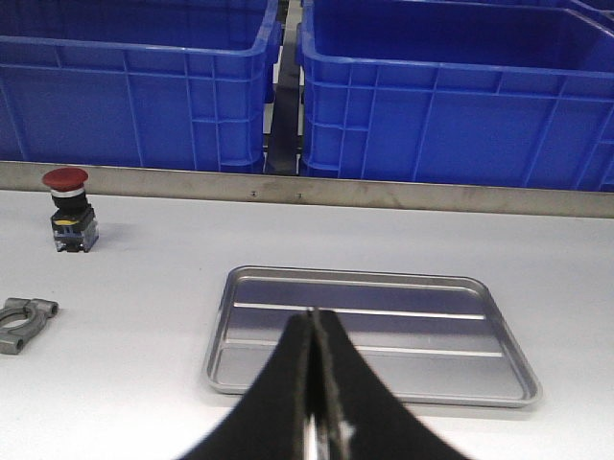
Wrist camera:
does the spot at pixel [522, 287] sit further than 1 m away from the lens no
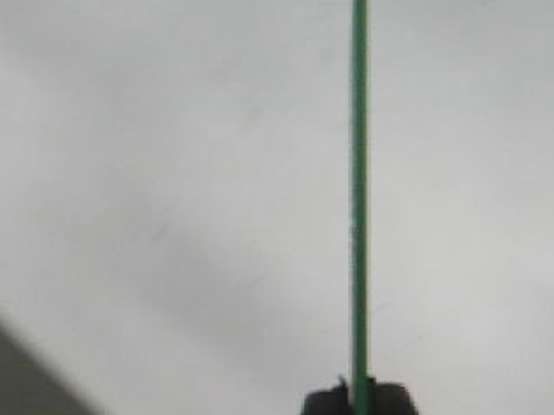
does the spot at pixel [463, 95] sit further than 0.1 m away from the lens yes
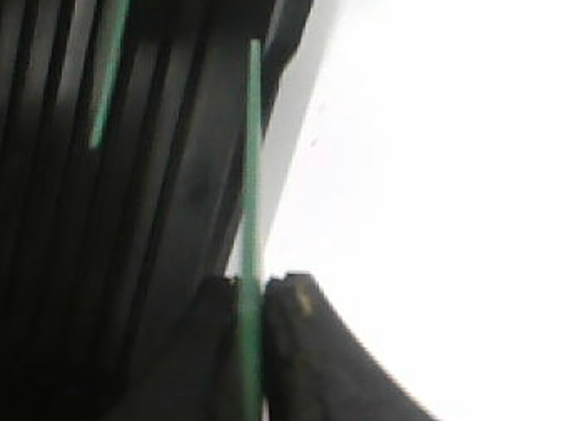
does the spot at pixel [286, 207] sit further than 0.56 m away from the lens no
